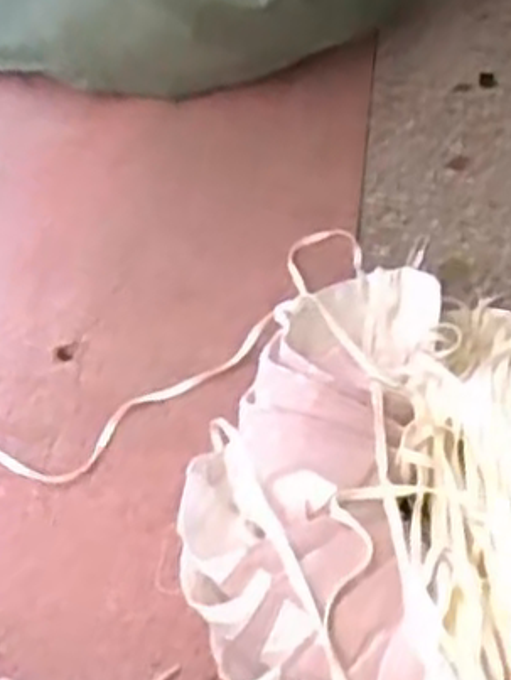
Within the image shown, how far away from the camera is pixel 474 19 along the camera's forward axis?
1423 millimetres

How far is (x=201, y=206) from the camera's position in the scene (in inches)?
49.24

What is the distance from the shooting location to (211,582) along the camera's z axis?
0.846 m

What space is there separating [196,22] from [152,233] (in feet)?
0.782

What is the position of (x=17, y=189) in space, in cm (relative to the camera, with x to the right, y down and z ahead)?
(-27.6, -17.5, 128.4)

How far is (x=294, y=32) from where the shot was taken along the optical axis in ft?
3.966

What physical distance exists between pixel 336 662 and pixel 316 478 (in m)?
0.145

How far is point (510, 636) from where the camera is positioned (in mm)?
690

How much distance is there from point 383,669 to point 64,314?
21.76 inches

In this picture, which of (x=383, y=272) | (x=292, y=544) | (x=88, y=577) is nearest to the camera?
(x=292, y=544)

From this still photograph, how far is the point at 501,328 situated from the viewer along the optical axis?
3.442 feet

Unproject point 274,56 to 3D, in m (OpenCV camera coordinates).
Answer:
(0.021, -0.327, 1.252)

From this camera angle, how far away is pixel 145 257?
121.7 cm

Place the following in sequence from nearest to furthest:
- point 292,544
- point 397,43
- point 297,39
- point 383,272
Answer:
point 292,544, point 383,272, point 297,39, point 397,43

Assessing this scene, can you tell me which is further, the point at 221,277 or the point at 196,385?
the point at 221,277

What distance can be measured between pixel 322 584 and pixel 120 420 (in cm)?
34.6

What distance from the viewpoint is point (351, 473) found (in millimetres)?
874

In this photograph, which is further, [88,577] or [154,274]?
[154,274]

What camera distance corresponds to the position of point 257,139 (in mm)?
1286

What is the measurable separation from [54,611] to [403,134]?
659 millimetres

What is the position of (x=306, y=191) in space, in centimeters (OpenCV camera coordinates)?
(5.7, -16.7, 123.3)

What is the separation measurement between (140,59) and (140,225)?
0.207 meters
